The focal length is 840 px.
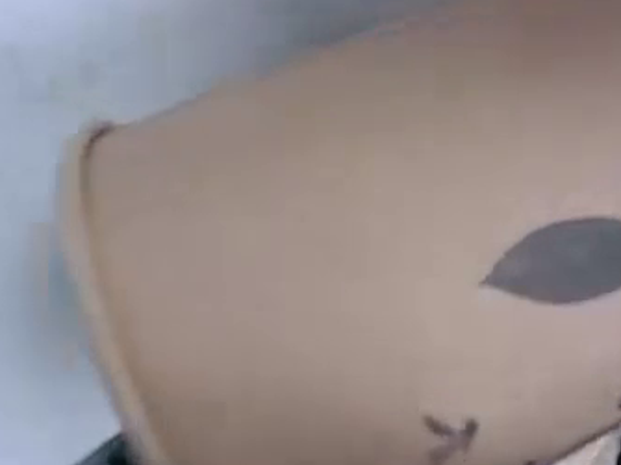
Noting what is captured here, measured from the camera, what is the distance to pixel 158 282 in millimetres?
90

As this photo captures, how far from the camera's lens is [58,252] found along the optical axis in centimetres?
16.0

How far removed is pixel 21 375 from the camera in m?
0.17

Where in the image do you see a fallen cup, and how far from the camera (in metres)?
(434, 271), 0.090 metres

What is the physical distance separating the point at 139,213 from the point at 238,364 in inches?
0.79

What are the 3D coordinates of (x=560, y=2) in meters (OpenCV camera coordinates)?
(0.030, -0.027, 0.101)

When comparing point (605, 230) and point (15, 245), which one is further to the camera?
point (15, 245)

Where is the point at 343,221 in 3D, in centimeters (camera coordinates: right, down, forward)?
(0.4, -0.1, 9.0)

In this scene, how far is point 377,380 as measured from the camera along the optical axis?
90 millimetres

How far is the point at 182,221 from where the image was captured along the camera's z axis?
0.09m

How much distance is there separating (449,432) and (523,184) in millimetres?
29

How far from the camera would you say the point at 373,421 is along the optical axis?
91 millimetres

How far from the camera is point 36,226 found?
159 millimetres

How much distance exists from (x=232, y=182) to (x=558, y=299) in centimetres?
3.8

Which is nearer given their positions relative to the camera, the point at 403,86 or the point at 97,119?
the point at 403,86

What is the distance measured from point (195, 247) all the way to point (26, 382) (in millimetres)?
95

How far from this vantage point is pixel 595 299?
0.302 feet
